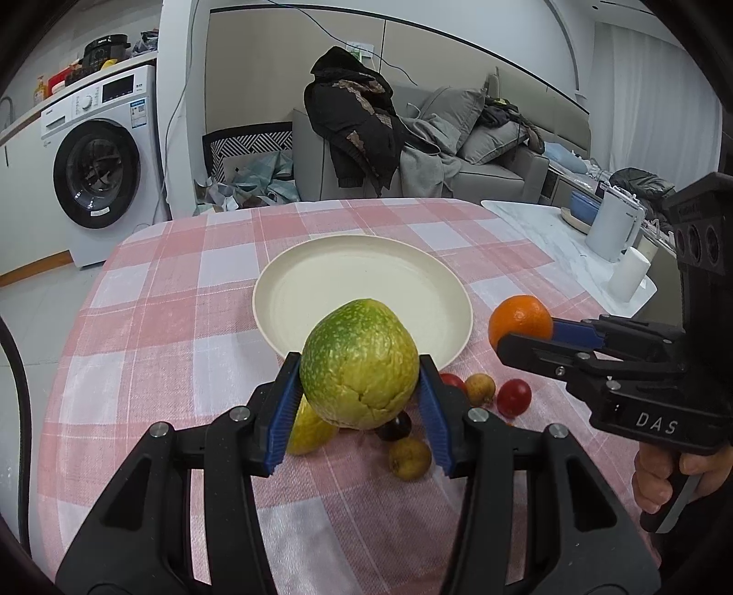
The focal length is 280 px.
- Measure the straight-line distance from the surface at column 406, row 213 to the surface at column 471, row 448. (Unit: centimetres) Number only.
= 41.9
- Measure the straight-line distance from the surface at column 596, row 221 to the surface at column 387, row 286. (Unit: centimetres) Number only.
= 88.5
- Measure the straight-line distance from the surface at column 274, row 241 to the surface at column 444, row 166. (Unit: centimetres) Number only.
= 99.2
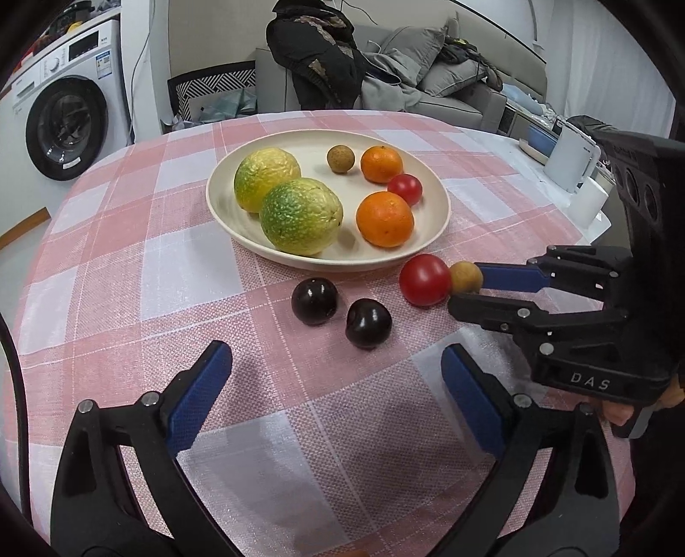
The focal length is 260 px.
- Measure the straight-line distance from the surface at column 198, row 441 to the surface at column 248, row 355. (Unit: centimetres) Number only.
= 5.4
- Measure the straight-line distance from the surface at column 242, row 320 to the surface at column 128, row 280. (Unit: centimetres) Number only.
= 9.7
- Measure the straight-line distance from the surface at column 132, row 268 to the surface at column 257, row 55. (Unit: centimetres) Number only.
= 148.7
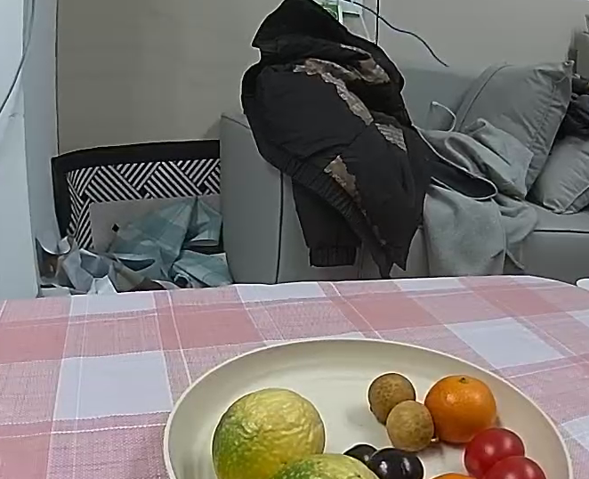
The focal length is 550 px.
- Measure the straight-line distance from the surface at column 303, row 272 to the surface at column 118, row 20. (Unit: centimetres) Number only.
= 104.5
- Measure the straight-line distance from the surface at column 388, row 242 to the surface at column 99, row 423. (Unit: centimetres) Number only.
= 80.2
- Measure the straight-line distance from the surface at column 524, row 52 to the surface at column 426, row 38. (Unit: centimetres) Number only.
= 43.3
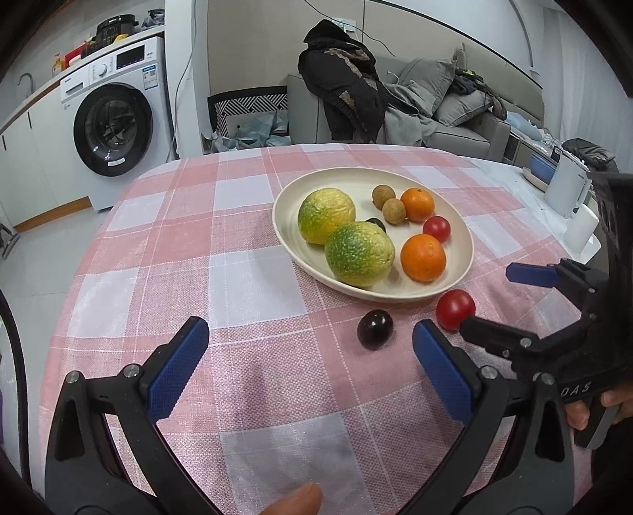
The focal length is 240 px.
- Measure the straight-line distance from the surface at column 383, row 408 to the surface at column 137, row 88. (Unit: centimetres) Number only.
= 125.5
- Measure the straight-line distance from the surface at column 492, row 299 to the surface at column 449, row 81. (Unit: centimetres) Number only.
= 146.6
- Measure the straight-line distance from the surface at column 511, row 315 to the surface at column 484, row 78. (Unit: centimetres) Number only.
= 238.9
